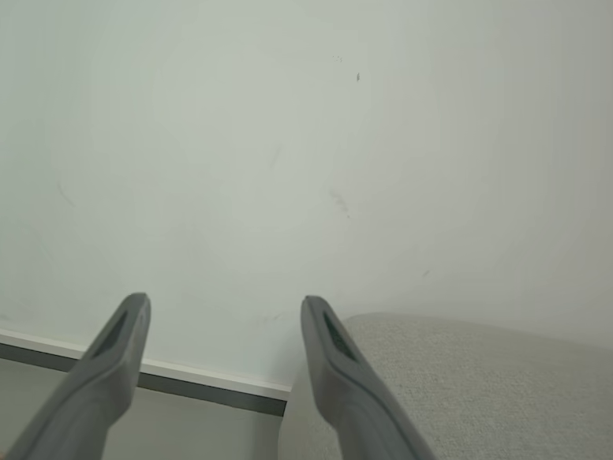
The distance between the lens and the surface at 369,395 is 7.4 centimetres.
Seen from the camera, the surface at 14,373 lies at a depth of 61.5 centimetres.
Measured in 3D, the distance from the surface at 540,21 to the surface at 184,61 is 43.3 centimetres.
